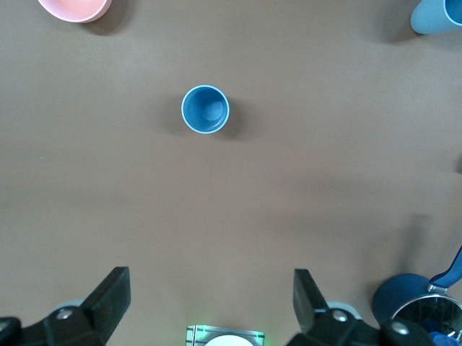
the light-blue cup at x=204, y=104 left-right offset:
left 0.041 m
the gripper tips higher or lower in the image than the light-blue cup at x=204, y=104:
lower
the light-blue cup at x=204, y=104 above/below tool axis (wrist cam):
up 0.151 m
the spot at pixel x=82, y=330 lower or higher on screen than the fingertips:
lower
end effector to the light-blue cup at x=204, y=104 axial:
0.412 m
